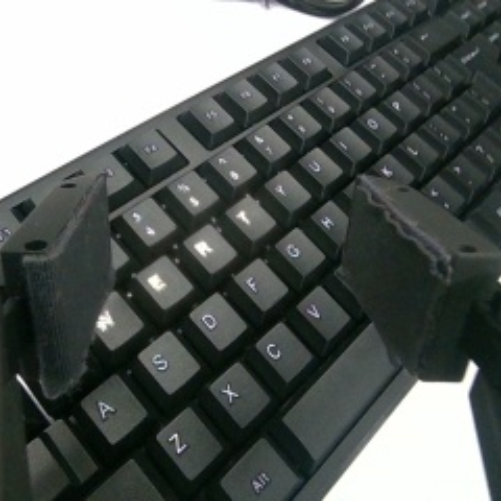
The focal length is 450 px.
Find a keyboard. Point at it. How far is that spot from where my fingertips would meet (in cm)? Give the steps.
Where the fingertips would meet: pixel (218, 231), depth ≈ 10.8 cm
Keyboard: pixel (460, 99), depth ≈ 20.4 cm
Forward = object depth - fingertip depth = 20.4 - 10.8 = 9.6 cm
Right of the fingertips ≈ 11.4 cm
Down from the fingertips ≈ -6.4 cm
Distance = √(forward² + right² + down²) = √(9.6² + 11.4² + (-6.4)²) = 16.2 cm
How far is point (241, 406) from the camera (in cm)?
12.4
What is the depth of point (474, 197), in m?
0.181
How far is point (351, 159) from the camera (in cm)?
17.1
